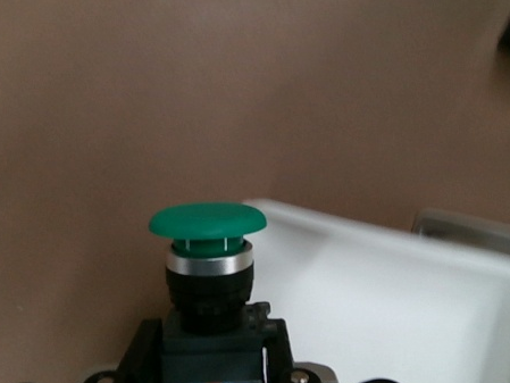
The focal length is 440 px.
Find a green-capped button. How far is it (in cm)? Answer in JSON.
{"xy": [205, 230], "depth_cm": 13.6}
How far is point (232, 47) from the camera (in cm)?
30.1
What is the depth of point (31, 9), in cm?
28.5
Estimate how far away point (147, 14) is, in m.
0.293
